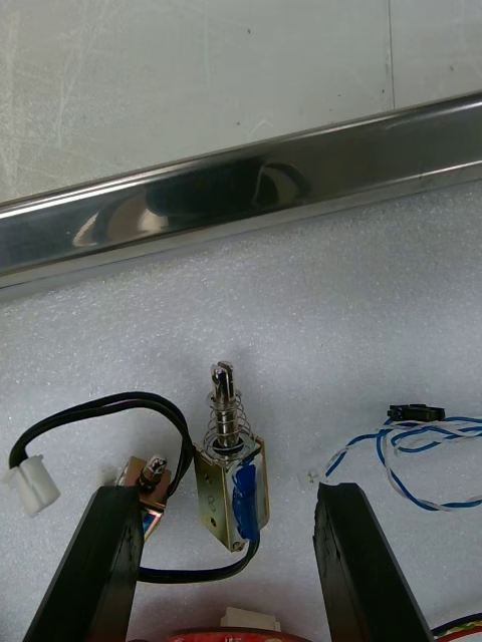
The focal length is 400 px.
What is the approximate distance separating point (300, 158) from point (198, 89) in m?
0.039

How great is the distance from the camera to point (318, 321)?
11.0 centimetres

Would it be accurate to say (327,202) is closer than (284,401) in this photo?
Yes

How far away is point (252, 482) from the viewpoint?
92 millimetres

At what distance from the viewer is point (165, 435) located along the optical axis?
0.389 ft

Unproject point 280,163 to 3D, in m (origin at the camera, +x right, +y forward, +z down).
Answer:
(0.009, 0.068, -0.026)

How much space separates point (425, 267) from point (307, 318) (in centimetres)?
3.5

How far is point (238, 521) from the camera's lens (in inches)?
3.66

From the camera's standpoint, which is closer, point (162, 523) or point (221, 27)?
point (221, 27)

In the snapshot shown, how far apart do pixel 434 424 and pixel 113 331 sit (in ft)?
0.334

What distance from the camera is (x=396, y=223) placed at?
10.2cm

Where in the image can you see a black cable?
(130, 396)

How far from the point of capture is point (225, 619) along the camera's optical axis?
0.137 metres

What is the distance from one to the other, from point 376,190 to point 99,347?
0.079m

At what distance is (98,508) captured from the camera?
9.1 centimetres

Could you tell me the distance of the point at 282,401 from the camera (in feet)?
0.385

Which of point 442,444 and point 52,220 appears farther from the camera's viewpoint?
point 442,444

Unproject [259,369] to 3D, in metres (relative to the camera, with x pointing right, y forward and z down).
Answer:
(0.008, 0.113, 0.017)
